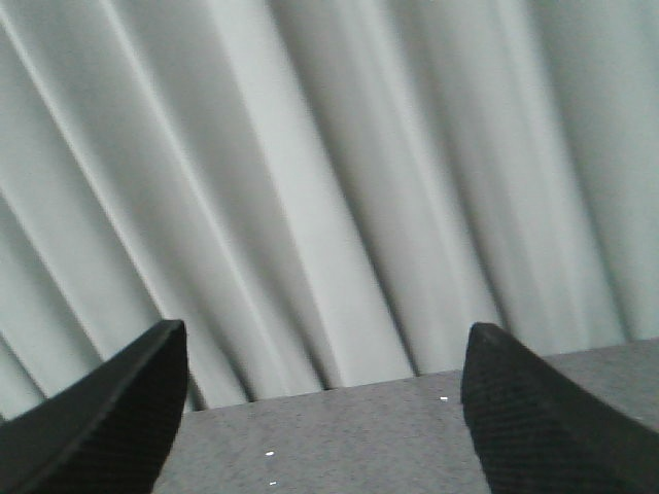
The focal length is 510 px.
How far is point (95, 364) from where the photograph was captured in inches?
31.85

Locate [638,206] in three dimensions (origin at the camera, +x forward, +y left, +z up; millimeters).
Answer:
(570, -346, 29)

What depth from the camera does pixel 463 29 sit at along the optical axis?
517 mm

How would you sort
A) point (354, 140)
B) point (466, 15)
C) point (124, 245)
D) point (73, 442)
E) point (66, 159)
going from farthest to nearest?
point (124, 245) → point (66, 159) → point (354, 140) → point (466, 15) → point (73, 442)

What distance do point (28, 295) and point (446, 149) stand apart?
2.077ft

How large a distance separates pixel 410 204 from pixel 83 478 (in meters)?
0.554

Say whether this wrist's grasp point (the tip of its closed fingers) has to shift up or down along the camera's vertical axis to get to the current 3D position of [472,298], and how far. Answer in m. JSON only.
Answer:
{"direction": "down", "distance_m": 0.052}

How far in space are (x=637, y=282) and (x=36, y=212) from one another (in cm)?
75.0

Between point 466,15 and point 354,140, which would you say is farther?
point 354,140

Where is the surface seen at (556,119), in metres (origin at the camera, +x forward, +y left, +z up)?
(0.524, -0.234, 0.115)

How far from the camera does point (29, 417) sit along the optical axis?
0.249ft

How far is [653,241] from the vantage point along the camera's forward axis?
0.579 metres

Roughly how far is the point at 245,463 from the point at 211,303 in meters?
0.215

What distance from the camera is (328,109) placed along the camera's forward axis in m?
0.571

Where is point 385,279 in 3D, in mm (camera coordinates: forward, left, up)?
(649, -74, -61)

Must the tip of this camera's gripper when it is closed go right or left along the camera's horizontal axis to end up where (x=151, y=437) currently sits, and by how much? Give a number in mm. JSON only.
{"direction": "left", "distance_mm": 33}

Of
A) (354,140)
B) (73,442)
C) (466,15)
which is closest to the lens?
(73,442)

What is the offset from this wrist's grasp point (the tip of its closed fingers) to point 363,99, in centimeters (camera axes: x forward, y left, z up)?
(44.0, -4.0, 17.6)

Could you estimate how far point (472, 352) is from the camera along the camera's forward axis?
0.114 m

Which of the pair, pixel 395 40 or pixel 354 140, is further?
pixel 354 140

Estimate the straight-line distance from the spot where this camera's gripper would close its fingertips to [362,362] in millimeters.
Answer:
591

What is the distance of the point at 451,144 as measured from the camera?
0.562 metres

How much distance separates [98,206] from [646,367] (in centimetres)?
68.8

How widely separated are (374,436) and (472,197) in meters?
0.307

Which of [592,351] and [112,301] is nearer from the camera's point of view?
[592,351]

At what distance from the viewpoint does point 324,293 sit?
66.1 centimetres

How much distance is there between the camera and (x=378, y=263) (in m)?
0.642
